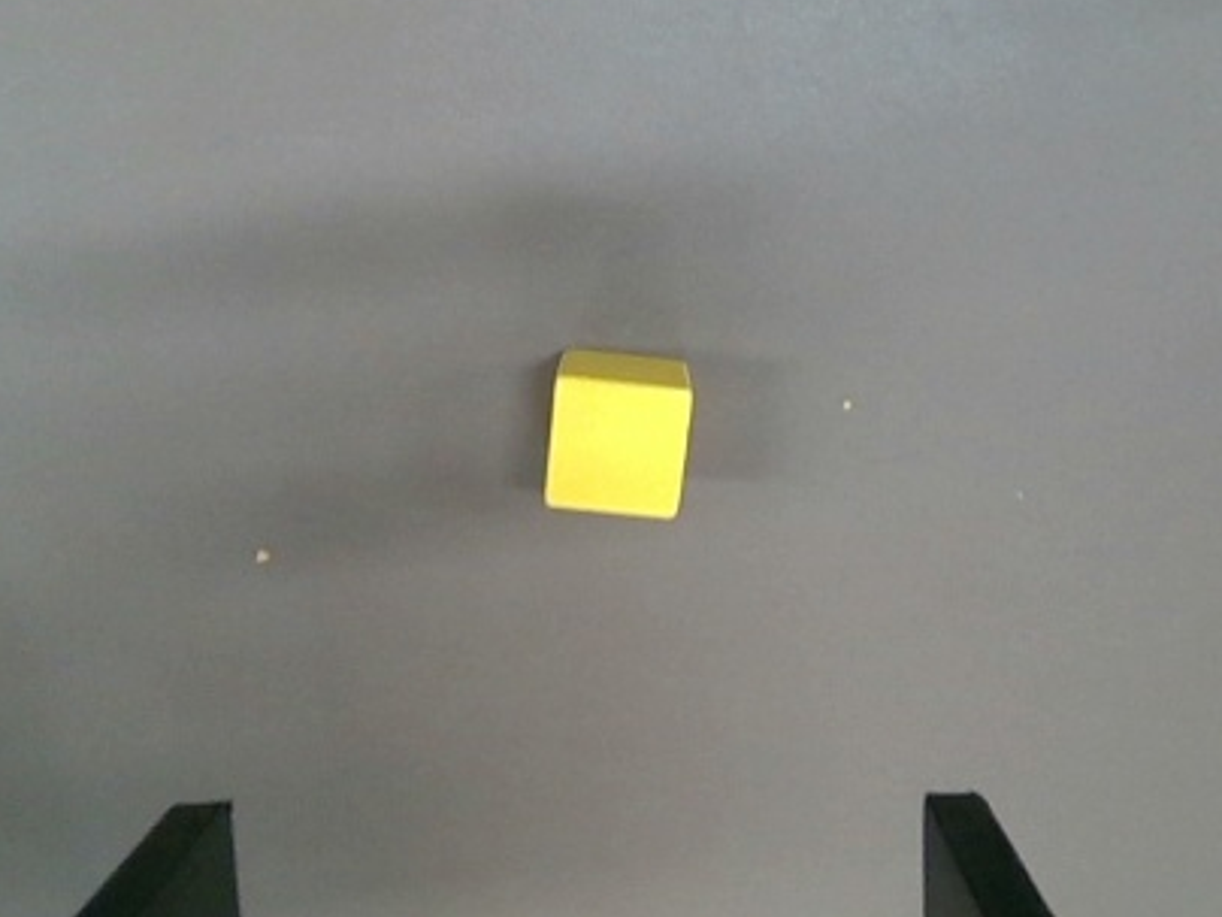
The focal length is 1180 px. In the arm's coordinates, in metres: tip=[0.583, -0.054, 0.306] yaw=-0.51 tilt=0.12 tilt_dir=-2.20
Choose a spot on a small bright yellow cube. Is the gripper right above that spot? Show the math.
Small bright yellow cube: at (621, 419)
Spot straight below the gripper: (629, 391)
Gap right in the picture ~ -0.003 m
Gap up in the picture ~ -0.011 m
Picture right, in the arm's axes = (cos(yaw), sin(yaw)) = (cos(-0.51), sin(-0.51)) = (0.873, -0.488)
Picture up, in the arm's axes = (-sin(yaw), cos(yaw)) = (0.488, 0.873)
Move = gap right * picture right + gap up * picture up = -0.003 * (0.873, -0.488) + (-0.011) * (0.488, 0.873) = (-0.008, -0.008) m
Target = tip + move = (0.583, -0.054) + (-0.008, -0.008) = (0.575, -0.062) m
Length of the move = sqrt((-0.008)**2 + (-0.008)**2) = 0.011 m
Lined up (within 0.02 m)? 0.011 < 0.02, so yes
